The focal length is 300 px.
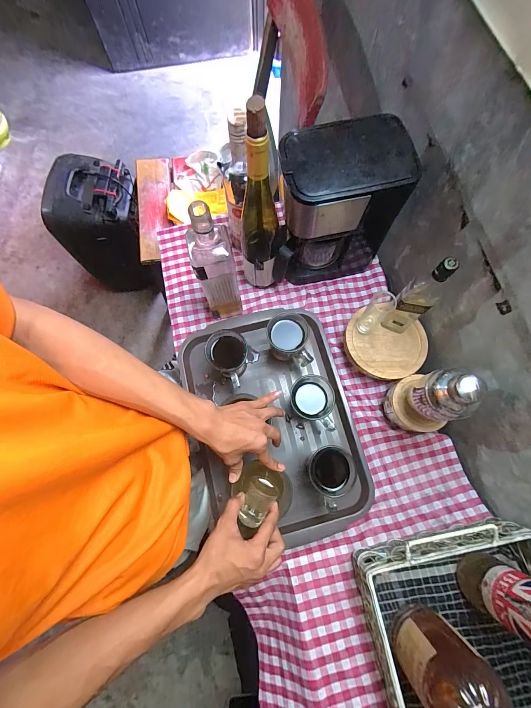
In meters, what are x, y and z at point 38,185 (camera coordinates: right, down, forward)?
(-1.170, -0.868, 1.557)

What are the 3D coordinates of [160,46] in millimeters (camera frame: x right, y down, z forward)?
(-577, -1692, 1669)

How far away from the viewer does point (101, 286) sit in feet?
4.607

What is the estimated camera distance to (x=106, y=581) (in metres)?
0.314

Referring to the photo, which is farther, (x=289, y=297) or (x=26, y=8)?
(x=26, y=8)

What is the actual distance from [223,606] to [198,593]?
0.942 meters

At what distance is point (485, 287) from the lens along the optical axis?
1.440 feet

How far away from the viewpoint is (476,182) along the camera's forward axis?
0.412 meters

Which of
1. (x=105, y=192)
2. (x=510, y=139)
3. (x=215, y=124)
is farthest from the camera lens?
(x=215, y=124)

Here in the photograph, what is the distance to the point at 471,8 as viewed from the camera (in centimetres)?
35.5

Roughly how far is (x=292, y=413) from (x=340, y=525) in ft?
0.695

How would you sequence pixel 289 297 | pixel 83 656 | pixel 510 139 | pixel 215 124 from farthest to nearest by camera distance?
pixel 215 124 > pixel 289 297 > pixel 510 139 > pixel 83 656

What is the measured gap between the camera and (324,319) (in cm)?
63.3

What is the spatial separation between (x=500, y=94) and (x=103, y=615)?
0.745 metres

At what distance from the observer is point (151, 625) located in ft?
1.065

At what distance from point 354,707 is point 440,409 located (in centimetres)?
44.8

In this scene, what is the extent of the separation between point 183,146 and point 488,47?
160.7cm

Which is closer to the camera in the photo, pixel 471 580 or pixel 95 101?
pixel 471 580

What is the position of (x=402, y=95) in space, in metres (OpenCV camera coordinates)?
(0.239, -0.449, 0.526)

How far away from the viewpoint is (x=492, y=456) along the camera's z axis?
49.1 centimetres

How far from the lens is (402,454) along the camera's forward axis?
1.860ft

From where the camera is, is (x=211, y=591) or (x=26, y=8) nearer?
(x=211, y=591)

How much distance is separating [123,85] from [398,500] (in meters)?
2.270
